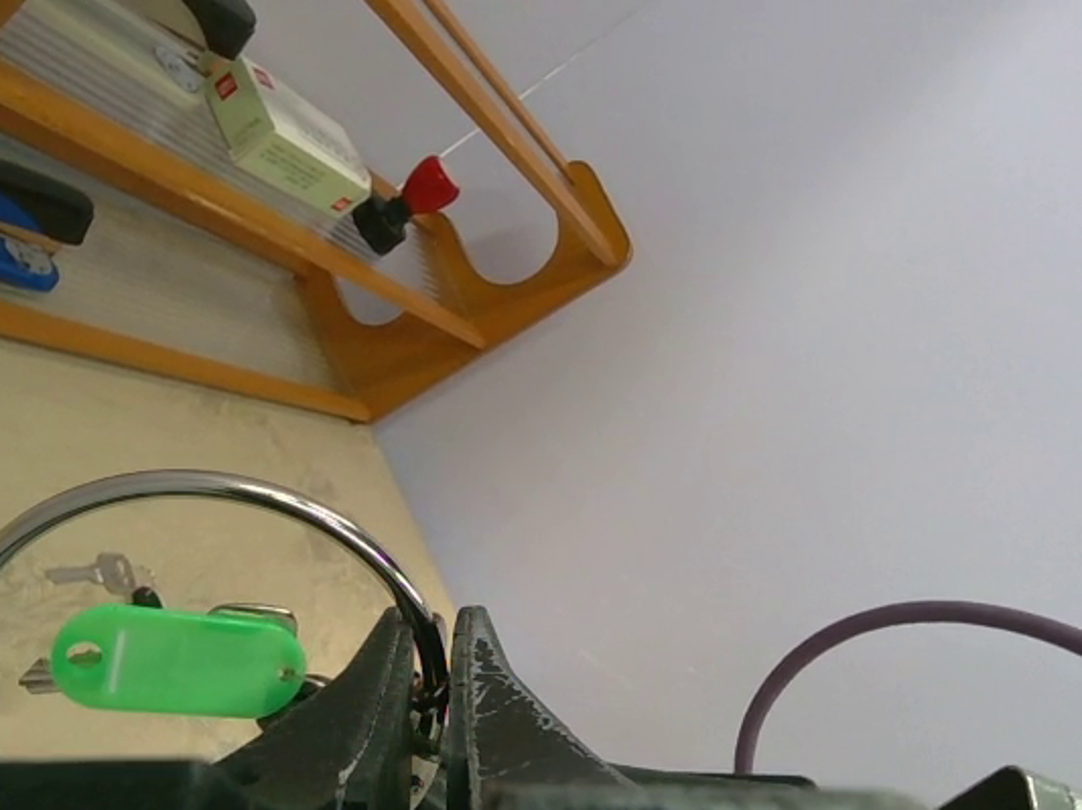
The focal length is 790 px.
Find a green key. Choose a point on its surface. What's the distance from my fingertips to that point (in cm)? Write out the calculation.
Where the fingertips would meet: pixel (439, 624), depth ~ 14.8 cm
Green key: pixel (122, 656), depth ~ 14.8 cm
Forward = object depth - fingertip depth = 14.8 - 14.8 = 0.0 cm
Right of the fingertips ~ -6.0 cm
Down from the fingertips ~ 0.6 cm
Straight-line distance = sqrt(forward**2 + right**2 + down**2) = sqrt(0.0**2 + (-6.0)**2 + 0.6**2) = 6.0 cm
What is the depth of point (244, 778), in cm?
7.3
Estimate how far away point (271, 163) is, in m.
0.465
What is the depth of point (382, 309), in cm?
77.1
